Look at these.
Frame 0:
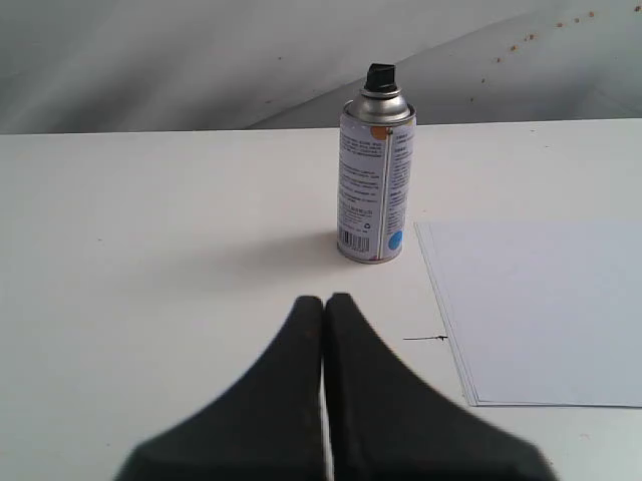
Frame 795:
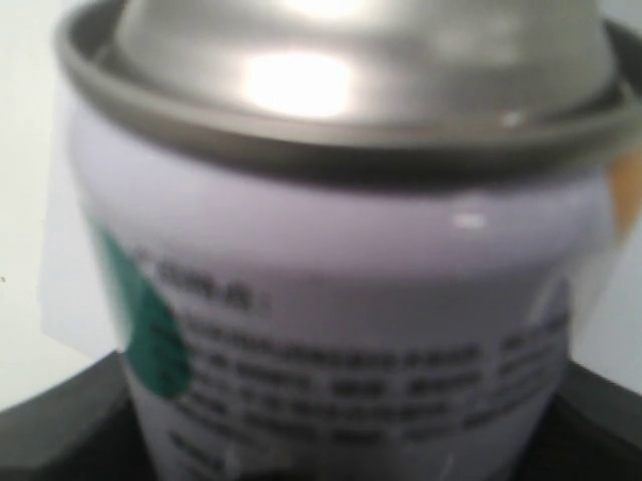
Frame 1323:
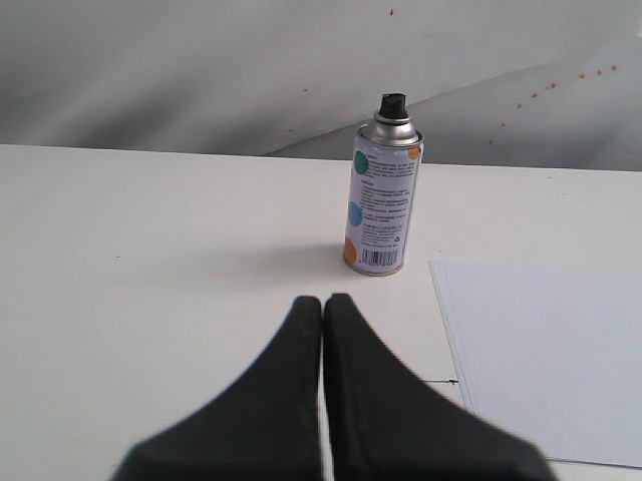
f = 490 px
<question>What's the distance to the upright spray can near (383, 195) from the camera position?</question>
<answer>Roughly 38.5 centimeters.</answer>
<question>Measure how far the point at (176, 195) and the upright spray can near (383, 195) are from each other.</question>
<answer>29.1 centimeters</answer>
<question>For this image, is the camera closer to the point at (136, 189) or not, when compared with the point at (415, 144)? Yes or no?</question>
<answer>No.</answer>
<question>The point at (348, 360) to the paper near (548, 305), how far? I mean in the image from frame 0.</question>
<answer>They're about 34.9 centimeters apart.</answer>
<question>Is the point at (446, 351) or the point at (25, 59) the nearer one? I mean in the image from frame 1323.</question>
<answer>The point at (446, 351) is closer.</answer>
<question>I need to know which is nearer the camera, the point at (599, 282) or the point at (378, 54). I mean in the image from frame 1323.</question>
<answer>The point at (599, 282) is the nearer one.</answer>
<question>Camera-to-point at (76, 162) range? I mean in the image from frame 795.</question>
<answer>That's 16.6 centimeters.</answer>
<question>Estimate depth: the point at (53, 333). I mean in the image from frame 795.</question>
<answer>19.7 centimeters or so.</answer>
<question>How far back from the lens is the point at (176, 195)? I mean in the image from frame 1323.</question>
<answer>It's 57.8 centimeters away.</answer>
